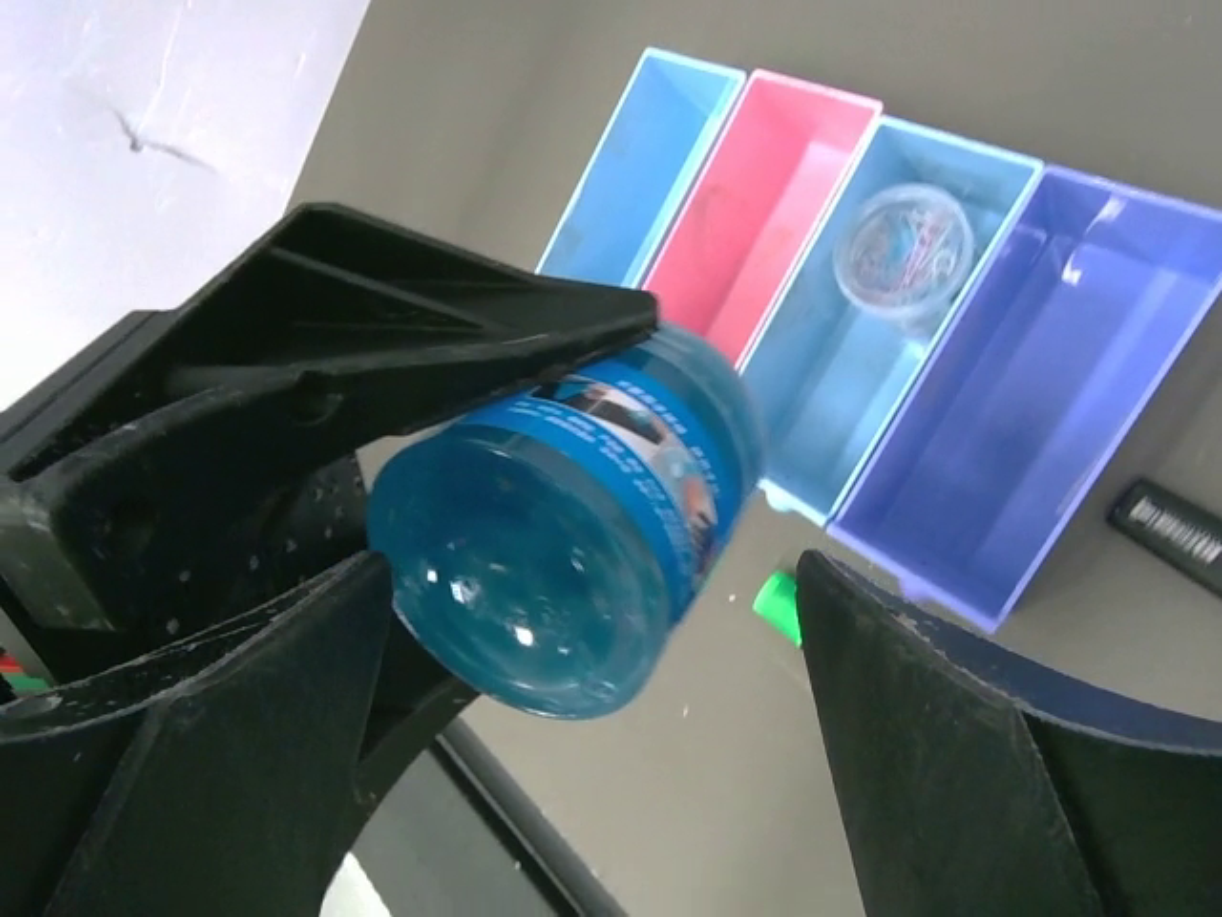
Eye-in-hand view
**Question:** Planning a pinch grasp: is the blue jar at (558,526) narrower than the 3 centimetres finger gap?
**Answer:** no

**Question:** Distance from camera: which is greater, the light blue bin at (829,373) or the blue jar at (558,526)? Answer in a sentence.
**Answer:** Between the light blue bin at (829,373) and the blue jar at (558,526), the greater distance from the camera belongs to the light blue bin.

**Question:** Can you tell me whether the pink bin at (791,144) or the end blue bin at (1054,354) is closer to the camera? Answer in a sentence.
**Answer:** Out of the pink bin at (791,144) and the end blue bin at (1054,354), closest to the camera is the end blue bin.

